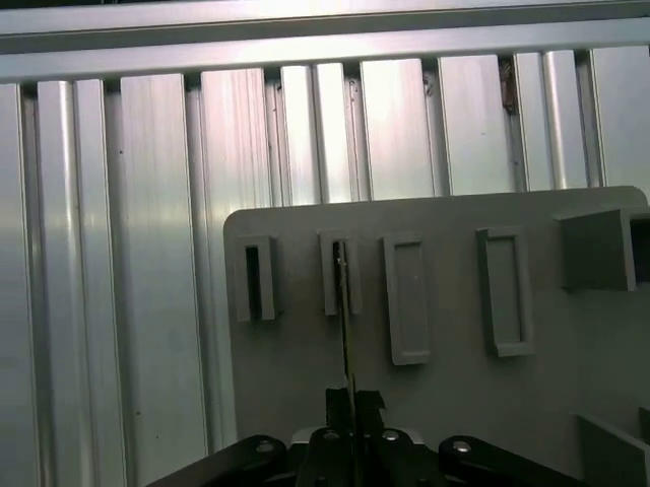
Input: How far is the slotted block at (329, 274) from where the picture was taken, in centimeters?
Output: 17.6 centimeters
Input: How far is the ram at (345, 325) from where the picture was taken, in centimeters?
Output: 16.7 centimeters
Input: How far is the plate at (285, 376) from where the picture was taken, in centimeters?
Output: 18.5 centimeters
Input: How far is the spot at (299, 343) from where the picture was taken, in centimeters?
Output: 18.6 centimeters
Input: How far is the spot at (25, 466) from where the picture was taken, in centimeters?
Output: 18.7 centimeters
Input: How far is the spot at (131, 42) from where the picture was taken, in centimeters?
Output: 20.0 centimeters
